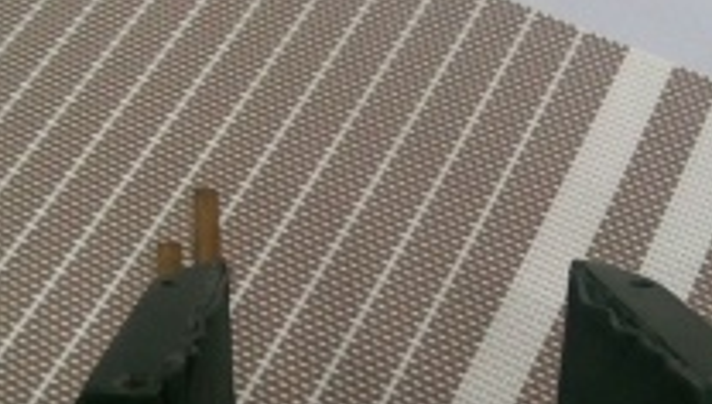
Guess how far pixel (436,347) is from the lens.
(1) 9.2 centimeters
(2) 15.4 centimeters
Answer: (2)
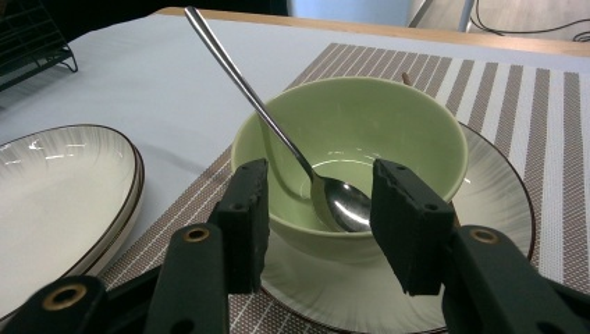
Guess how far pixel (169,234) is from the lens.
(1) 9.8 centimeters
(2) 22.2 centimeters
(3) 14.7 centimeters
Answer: (2)
